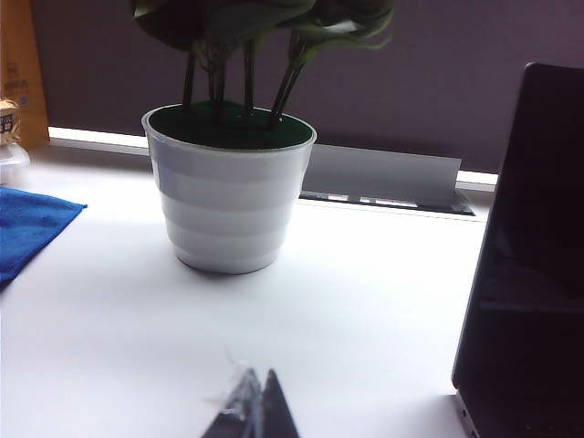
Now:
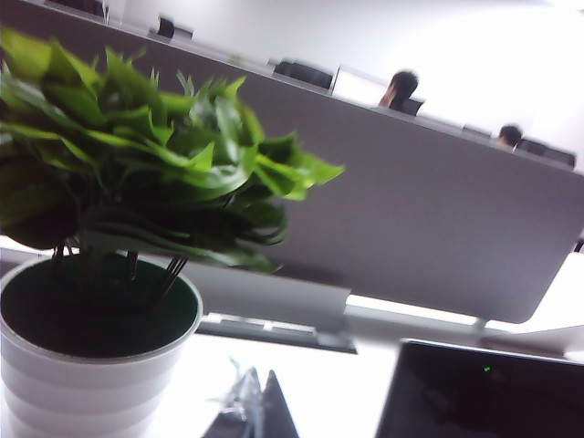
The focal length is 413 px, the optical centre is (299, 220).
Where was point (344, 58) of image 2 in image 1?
out of view
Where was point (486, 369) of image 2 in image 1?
out of view
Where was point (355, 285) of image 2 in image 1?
[467, 157]
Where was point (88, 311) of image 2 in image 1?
[219, 136]
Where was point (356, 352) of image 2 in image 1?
[473, 214]
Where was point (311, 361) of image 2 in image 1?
[426, 218]
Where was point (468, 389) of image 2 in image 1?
out of view
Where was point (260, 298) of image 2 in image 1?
[368, 173]
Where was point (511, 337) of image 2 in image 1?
out of view
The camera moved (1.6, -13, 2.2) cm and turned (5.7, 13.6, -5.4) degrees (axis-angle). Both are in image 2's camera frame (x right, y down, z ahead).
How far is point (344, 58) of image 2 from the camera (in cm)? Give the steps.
Same point in image 1: out of view, so can't triangulate
Depth: about 361.2 cm
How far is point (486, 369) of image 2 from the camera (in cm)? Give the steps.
Same point in image 1: out of view, so can't triangulate
Depth: about 27.2 cm
